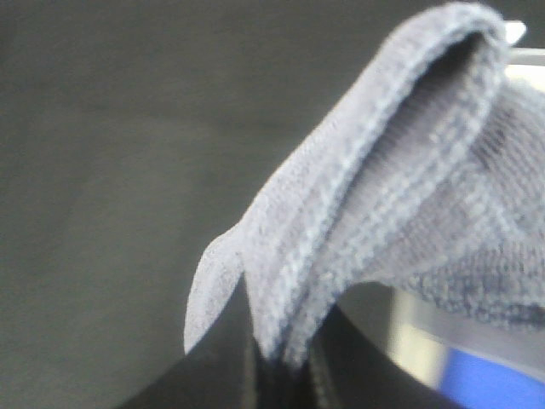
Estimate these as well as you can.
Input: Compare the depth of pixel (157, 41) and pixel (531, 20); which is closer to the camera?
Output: Pixel (531, 20)
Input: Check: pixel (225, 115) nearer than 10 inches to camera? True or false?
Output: False
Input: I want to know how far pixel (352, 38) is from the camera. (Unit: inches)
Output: 20.9 inches
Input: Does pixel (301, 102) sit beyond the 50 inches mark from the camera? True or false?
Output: False
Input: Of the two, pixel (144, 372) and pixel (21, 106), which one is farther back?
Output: Pixel (21, 106)
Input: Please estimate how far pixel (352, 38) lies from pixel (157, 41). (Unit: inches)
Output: 10.3 inches
